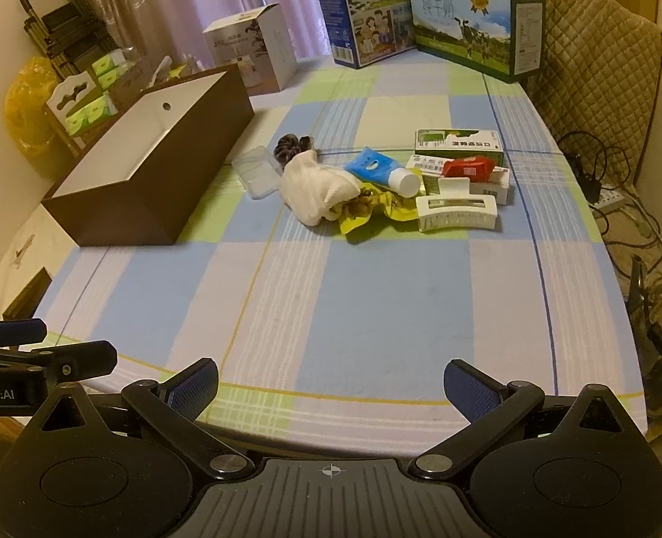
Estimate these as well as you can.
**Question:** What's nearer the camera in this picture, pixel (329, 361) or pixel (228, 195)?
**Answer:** Pixel (329, 361)

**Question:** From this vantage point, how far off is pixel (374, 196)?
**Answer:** Approximately 14.9 inches

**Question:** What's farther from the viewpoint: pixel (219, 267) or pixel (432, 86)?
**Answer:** Pixel (432, 86)

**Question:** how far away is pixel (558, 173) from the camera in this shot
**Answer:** Approximately 15.0 inches

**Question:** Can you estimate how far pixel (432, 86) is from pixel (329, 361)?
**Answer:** Approximately 21.0 inches

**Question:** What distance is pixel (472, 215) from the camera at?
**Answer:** Approximately 13.3 inches

